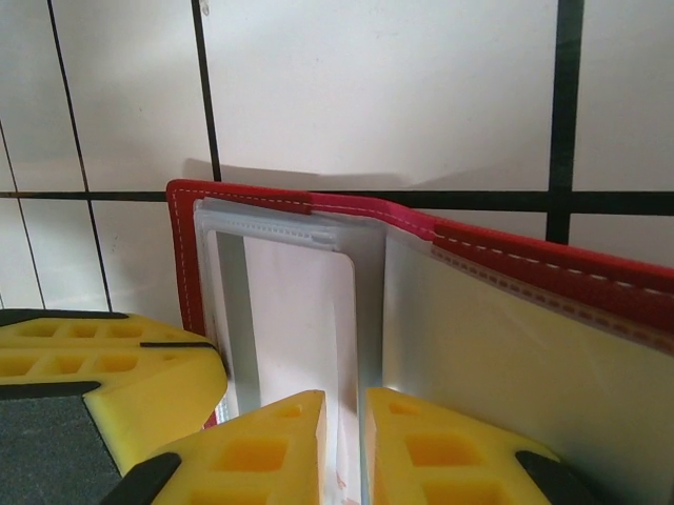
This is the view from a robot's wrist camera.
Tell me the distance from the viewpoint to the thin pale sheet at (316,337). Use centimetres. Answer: About 12.1 centimeters.
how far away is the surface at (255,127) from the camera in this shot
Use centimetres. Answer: About 11.9 centimeters.
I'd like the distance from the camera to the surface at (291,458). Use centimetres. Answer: About 6.2 centimeters.
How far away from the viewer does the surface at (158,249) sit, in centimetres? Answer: About 16.7 centimeters.
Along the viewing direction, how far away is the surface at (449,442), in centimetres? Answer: About 7.0 centimeters.
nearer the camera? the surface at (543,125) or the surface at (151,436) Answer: The surface at (543,125).
